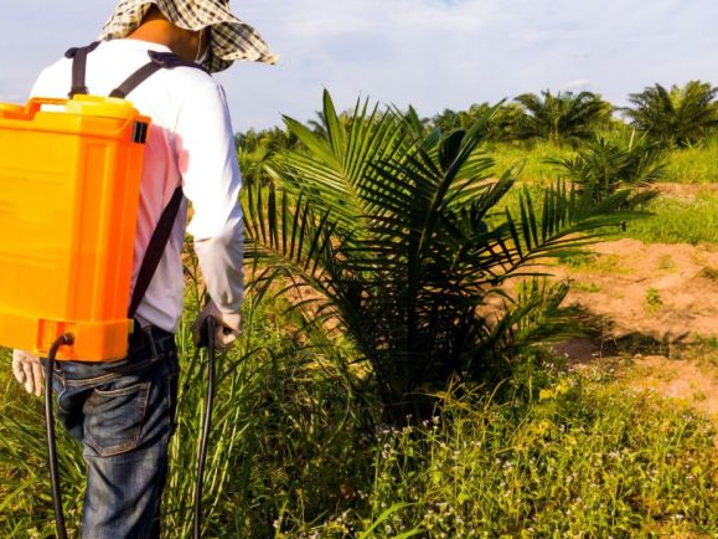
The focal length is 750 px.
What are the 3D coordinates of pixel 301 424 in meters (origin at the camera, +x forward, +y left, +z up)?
(3.09, 0.24, -0.63)

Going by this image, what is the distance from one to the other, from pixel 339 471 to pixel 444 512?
1.46ft

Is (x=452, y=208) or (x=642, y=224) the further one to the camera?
(x=642, y=224)

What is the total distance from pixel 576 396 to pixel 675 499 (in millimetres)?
763

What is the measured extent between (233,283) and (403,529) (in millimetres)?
1285

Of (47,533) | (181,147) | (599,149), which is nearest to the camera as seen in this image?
(181,147)

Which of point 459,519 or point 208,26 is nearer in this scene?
point 208,26

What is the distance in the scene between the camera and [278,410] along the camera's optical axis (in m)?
3.21

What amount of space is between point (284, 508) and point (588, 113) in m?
16.4

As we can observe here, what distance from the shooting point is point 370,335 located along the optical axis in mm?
3387

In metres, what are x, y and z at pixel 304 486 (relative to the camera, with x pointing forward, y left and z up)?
(2.84, 0.21, -0.82)

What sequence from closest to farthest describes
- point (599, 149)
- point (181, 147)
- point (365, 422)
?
point (181, 147) → point (365, 422) → point (599, 149)

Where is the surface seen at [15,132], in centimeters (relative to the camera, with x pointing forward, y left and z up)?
(148, 69, 28)

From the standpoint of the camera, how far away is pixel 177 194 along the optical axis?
66.3 inches

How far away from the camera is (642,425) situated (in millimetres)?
3422

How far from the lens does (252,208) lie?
10.9ft

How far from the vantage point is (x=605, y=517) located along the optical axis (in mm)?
2707

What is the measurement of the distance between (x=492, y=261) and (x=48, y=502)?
2026 mm

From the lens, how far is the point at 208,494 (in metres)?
2.50

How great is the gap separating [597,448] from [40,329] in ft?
8.02

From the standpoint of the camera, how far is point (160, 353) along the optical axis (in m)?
1.70

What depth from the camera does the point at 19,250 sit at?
1.49 metres
